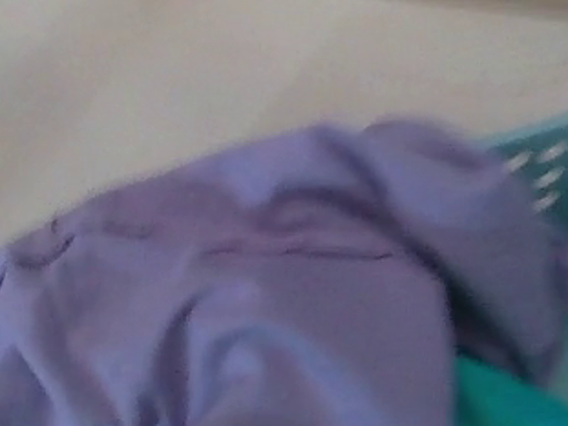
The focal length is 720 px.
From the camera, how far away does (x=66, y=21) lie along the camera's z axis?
488mm

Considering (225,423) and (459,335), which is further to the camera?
(459,335)

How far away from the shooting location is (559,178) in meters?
0.30

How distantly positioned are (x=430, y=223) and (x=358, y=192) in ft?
0.08

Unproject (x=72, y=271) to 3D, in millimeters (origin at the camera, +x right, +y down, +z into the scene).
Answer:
(-71, 19, 233)

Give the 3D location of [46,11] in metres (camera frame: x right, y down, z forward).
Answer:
(-0.169, -0.143, 0.499)

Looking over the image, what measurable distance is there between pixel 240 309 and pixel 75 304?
54 mm

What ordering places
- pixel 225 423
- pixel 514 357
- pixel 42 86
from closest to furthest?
pixel 225 423 < pixel 514 357 < pixel 42 86

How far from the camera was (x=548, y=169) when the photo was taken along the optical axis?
29.2 cm

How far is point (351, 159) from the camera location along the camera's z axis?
24.5 centimetres

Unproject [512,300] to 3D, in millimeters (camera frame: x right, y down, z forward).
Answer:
(77, 30, 254)

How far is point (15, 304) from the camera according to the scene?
0.23 m

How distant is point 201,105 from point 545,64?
0.622 ft

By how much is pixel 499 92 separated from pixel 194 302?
0.24m

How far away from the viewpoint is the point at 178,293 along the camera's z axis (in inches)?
8.87

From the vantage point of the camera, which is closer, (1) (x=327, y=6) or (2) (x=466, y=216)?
(2) (x=466, y=216)

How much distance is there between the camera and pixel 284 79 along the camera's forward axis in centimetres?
42.4

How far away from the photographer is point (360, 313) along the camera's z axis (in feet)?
0.73

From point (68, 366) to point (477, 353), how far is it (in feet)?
0.47

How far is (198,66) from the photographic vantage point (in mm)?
442

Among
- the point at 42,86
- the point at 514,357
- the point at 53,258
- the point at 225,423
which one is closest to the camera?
the point at 225,423

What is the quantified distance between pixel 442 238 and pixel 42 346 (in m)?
0.13

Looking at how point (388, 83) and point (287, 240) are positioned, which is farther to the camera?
point (388, 83)
